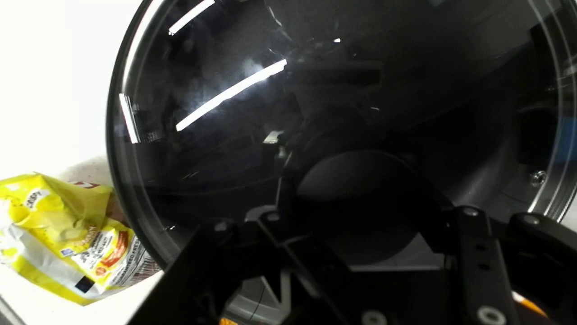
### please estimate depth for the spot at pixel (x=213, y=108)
The depth is 22 cm.

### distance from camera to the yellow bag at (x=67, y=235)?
About 22 cm.

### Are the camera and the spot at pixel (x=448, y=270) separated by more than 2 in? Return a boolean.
true

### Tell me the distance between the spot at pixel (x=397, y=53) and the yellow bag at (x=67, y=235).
They're about 25 cm apart.

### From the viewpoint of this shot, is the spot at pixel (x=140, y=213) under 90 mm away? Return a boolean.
false

